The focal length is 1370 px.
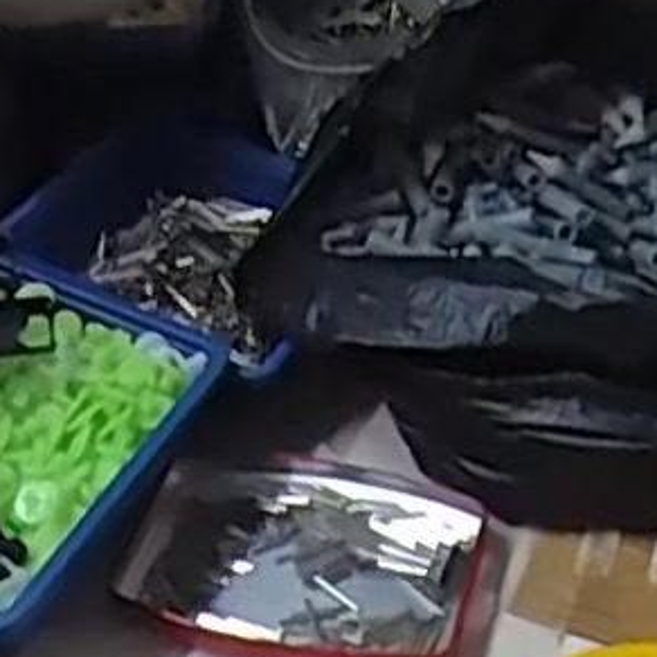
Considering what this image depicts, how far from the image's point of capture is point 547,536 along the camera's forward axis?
0.495m

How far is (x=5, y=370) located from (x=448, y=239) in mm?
182

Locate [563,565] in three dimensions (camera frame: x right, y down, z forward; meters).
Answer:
(0.083, 0.083, 0.486)

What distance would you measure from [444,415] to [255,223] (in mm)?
149

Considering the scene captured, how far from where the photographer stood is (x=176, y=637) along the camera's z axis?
18.53 inches

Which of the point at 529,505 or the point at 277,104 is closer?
the point at 529,505

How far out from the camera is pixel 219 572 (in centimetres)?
50.0

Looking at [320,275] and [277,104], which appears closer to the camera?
[320,275]

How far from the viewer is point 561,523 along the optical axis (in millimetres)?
497

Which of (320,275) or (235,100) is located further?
(235,100)

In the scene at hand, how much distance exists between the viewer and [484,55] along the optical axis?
2.046 feet

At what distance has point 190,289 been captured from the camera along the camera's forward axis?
0.577 m

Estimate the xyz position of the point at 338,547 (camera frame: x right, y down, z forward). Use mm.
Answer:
(4, 79, 501)

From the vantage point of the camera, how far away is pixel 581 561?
0.488 m

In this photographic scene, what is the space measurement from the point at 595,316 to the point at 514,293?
0.028 m

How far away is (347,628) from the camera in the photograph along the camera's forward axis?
47.3cm

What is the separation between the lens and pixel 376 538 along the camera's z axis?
50.3 cm

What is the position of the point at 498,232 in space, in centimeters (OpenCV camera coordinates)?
(6.8, -3.8, 54.4)

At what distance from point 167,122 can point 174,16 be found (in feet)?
0.157

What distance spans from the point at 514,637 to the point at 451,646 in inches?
1.12

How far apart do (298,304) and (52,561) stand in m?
0.129
